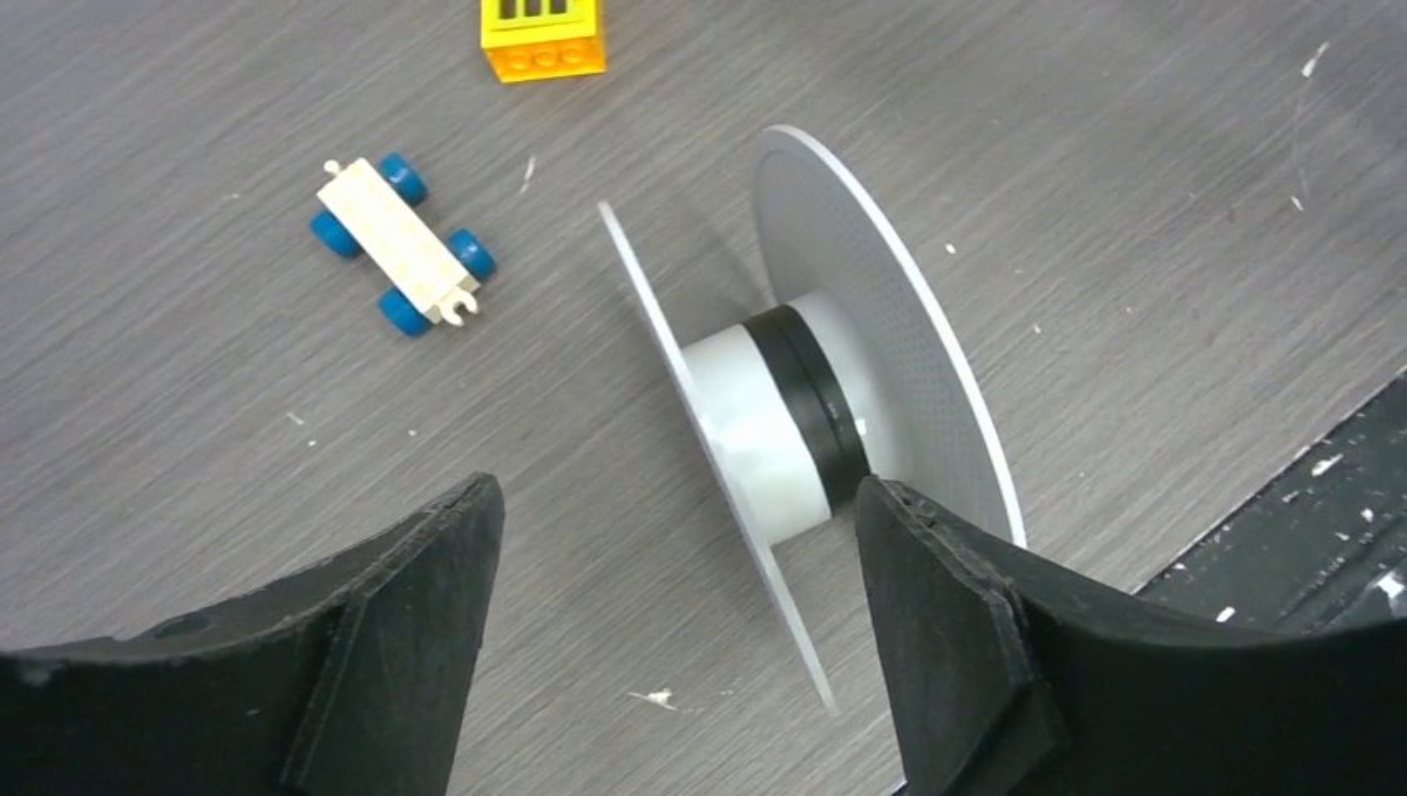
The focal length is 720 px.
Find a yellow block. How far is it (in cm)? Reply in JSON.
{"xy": [540, 33], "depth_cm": 39.1}
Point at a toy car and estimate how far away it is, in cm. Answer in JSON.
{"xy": [369, 223], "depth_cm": 37.8}
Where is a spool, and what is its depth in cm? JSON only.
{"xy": [828, 388], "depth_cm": 23.4}
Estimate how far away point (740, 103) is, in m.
0.412
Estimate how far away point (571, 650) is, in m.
0.355
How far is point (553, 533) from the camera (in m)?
0.367
